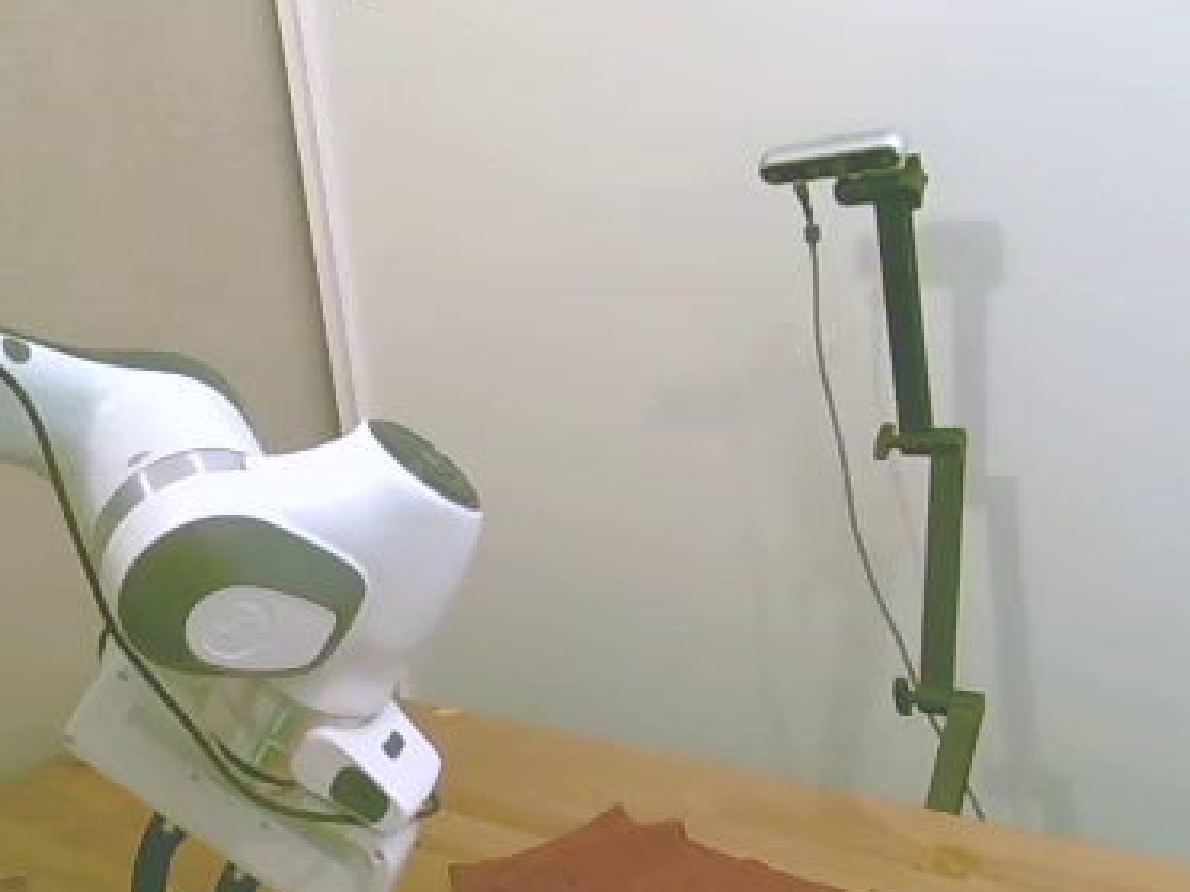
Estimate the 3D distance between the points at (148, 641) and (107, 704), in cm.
15.0
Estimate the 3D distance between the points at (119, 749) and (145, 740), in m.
0.018
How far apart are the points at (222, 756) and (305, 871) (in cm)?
7.8
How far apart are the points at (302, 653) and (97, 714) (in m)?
0.170
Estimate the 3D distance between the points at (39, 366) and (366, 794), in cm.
26.0
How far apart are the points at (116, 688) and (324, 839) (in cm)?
13.7
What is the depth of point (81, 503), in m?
0.587
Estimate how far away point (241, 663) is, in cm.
55.4
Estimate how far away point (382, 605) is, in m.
0.589
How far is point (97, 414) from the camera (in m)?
0.596
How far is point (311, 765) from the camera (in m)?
0.623
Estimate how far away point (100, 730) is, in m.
0.678
